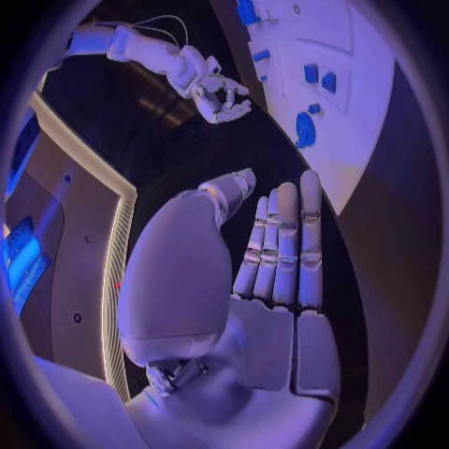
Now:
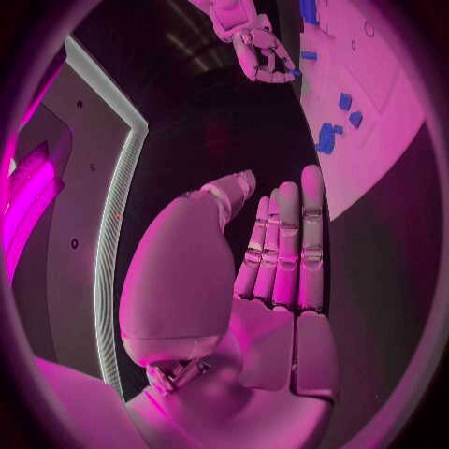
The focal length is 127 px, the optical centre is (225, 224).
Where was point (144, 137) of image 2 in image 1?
[134, 202]
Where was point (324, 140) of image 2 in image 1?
[303, 134]
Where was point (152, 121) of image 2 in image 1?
[139, 185]
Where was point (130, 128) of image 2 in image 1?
[119, 196]
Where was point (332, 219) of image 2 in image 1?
[339, 211]
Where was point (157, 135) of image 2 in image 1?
[146, 197]
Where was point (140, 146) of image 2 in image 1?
[132, 211]
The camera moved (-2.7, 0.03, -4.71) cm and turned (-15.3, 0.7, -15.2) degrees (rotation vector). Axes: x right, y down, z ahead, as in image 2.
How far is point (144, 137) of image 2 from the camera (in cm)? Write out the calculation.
Same point in image 1: (134, 202)
Lens distortion: too large to triangulate
Depth by eye ≈ 150.6 cm
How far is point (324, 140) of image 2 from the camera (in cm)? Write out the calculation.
Same point in image 1: (303, 134)
Lens distortion: too large to triangulate
Depth by eye ≈ 21.6 cm
